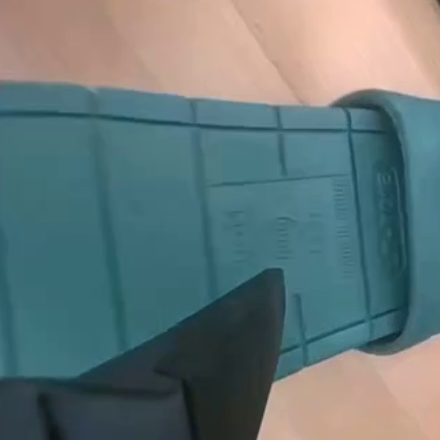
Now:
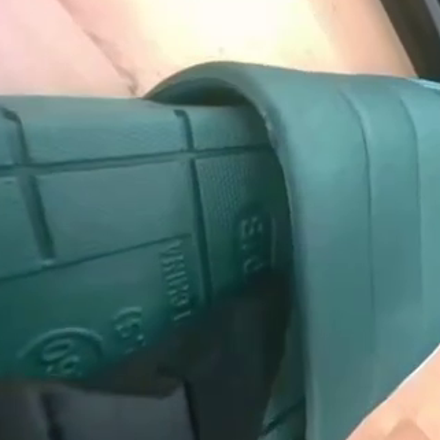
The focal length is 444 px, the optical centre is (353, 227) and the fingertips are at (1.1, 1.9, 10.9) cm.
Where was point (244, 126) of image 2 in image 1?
[378, 120]
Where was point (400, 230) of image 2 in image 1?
out of view
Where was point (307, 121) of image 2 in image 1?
[417, 121]
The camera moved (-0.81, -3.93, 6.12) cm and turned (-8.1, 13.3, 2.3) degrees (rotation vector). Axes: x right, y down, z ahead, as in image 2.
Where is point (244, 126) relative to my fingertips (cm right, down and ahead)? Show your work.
In image 1: (378, 120)
Lens distortion: small
Corrected for the turn = (378, 120) rotated by (8.1, -13.3, -2.3) degrees = (267, 49)
Parallax in y = 49 − 126 = -77 px
Pixels from centre = 49 − 227 = -178 px
Depth = (focal length × move down − pixels from centre × move ahead) ÷ parallax = (444 × (-3.93) − (-178) × 6.12) ÷ (-77) = (-1744.92 − (-1089.36)) ÷ (-77) = -655.56 ÷ (-77) = 8.5 cm
Right of the camera = (x − centre x) × depth ÷ focal length = (244 − 353) × 8.5 ÷ 444 = -2.1 cm
Down from the camera = (y − centre y) × depth ÷ focal length = (126 − 227) × 8.5 ÷ 444 = -1.9 cm
From the fingertips = (right, down, depth) − fingertips = (-2.1, -1.9, 8.5) − (1.1, 1.9, 10.9) = (-3.2, -3.8, -2.4) cm
Between the fingers? no
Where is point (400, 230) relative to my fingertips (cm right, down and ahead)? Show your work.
In image 1: out of view, so can't triangulate
Estimated depth ≈ 11.5 cm
Right of the camera = (x − centre x) × depth ÷ focal length = (400 − 353) × 11.5 ÷ 444 = 1.2 cm
Down from the camera = (y − centre y) × depth ÷ focal length = (230 − 227) × 11.5 ÷ 444 = 0.1 cm
From the fingertips = (right, down, depth) − fingertips = (1.2, 0.1, 11.5) − (1.1, 1.9, 10.9) = (0.1, -1.8, 0.6) cm
Between the fingers? maybe
